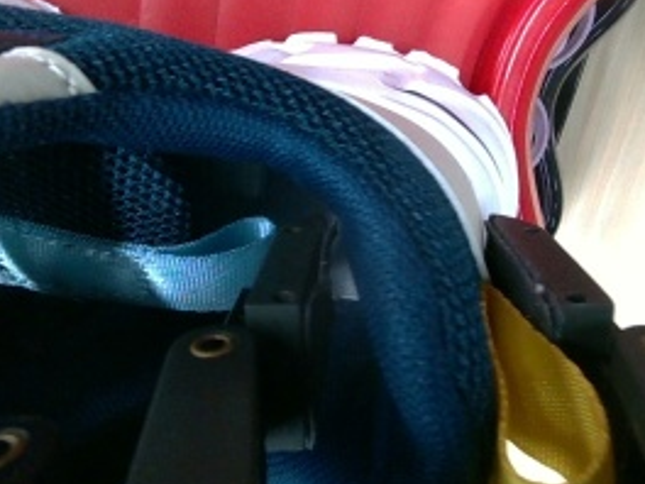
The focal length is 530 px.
Operator: what is distance of the point at x=614, y=372 to the camera
(Unit: millimetres)
Robot: about 66 millimeters
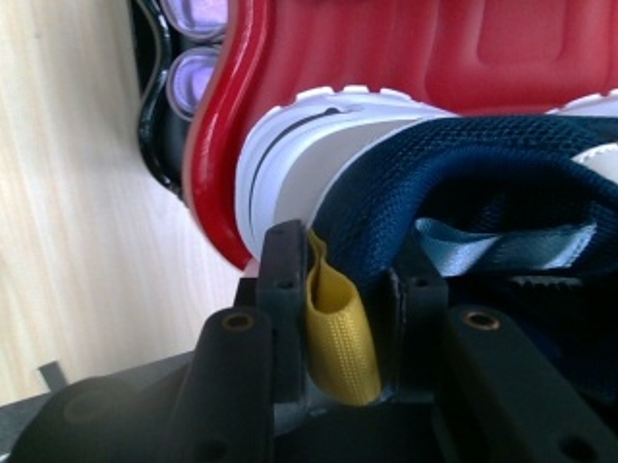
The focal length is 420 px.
Operator: what is distance of the point at x=153, y=298 to the camera
(Unit: millimetres)
Robot: about 521 millimeters
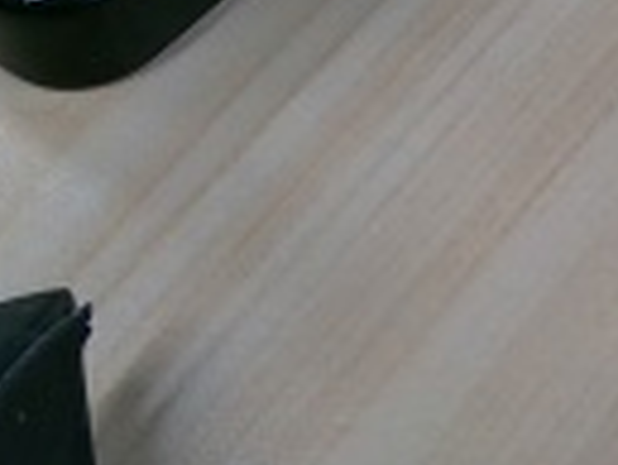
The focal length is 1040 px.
Operator: what is distance of the point at x=7, y=419 to the camera
(Unit: millimetres)
Robot: about 76 millimeters
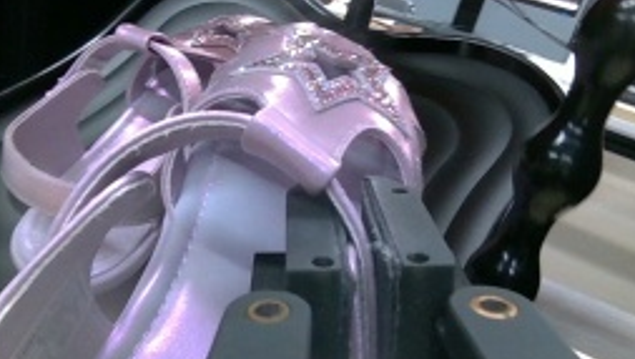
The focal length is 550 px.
Operator: what is distance of the point at x=417, y=300 to the camera
(Unit: millimetres)
Robot: about 83 millimeters
